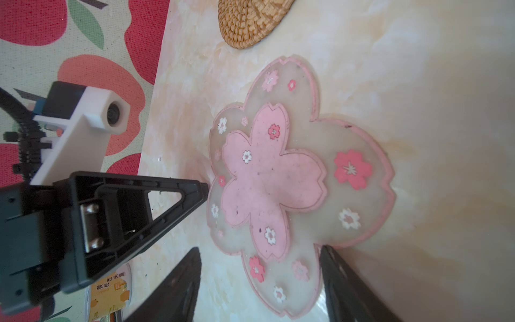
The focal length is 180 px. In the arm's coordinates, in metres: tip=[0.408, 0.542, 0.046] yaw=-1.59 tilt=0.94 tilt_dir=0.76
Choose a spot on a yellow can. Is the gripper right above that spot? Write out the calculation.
Yellow can: pixel (109, 292)
Going straight down, the gripper lands at: (286, 248)
Gap right in the image ~ -0.389 m
Gap up in the image ~ -0.154 m
Image right, in the arm's axes = (cos(yaw), sin(yaw)) = (cos(-1.59), sin(-1.59)) = (-0.019, -1.000)
Image up, in the arm's axes = (-sin(yaw), cos(yaw)) = (1.000, -0.019)
Move = gap right * image right + gap up * image up = -0.389 * (-0.019, -1.000) + (-0.154) * (1.000, -0.019) = (-0.147, 0.392) m
Target = tip + move = (0.408, 0.542) + (-0.147, 0.392) = (0.261, 0.934) m
Length of the move = sqrt((-0.147)**2 + 0.392**2) = 0.419 m
Lined up (within 0.02 m)? 0.419 >= 0.02, so no
